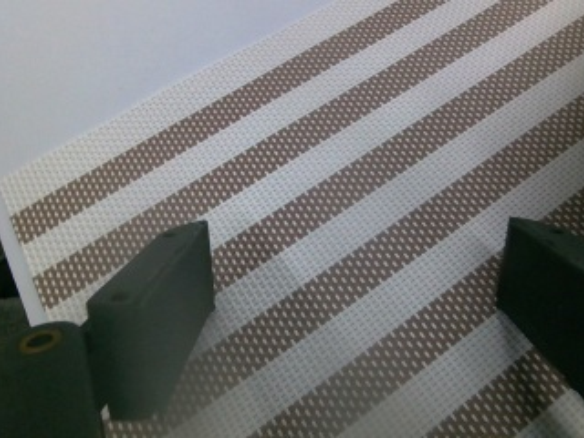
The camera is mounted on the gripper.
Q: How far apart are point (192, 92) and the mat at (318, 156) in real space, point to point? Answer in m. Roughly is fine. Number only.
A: 0.05
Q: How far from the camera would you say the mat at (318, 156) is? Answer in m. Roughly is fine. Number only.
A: 0.12
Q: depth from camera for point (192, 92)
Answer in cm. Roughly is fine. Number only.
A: 14
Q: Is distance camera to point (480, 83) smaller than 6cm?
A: No
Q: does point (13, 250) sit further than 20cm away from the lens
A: No
